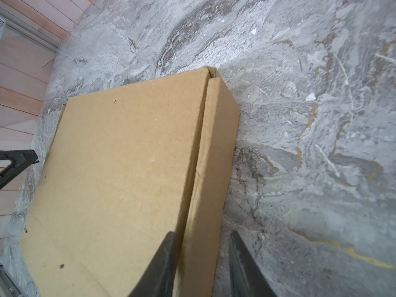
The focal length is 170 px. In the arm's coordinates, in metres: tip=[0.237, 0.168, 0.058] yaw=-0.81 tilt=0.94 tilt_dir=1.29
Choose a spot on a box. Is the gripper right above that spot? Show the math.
Box: at (124, 167)
Spot straight below the gripper: (199, 240)
Gap right in the image: about -0.071 m
Gap up in the image: about 0.046 m
Image right, in the arm's axes = (cos(yaw), sin(yaw)) = (cos(-0.81), sin(-0.81)) = (0.689, -0.724)
Image up, in the arm's axes = (-sin(yaw), cos(yaw)) = (0.724, 0.689)
Move = gap right * image right + gap up * image up = -0.071 * (0.689, -0.724) + 0.046 * (0.724, 0.689) = (-0.016, 0.083) m
Target = tip + move = (0.237, 0.168) + (-0.016, 0.083) = (0.221, 0.251) m
Length of the move = sqrt((-0.016)^2 + 0.083^2) = 0.085 m
Lined up (within 0.02 m)? 0.085 >= 0.02, so no
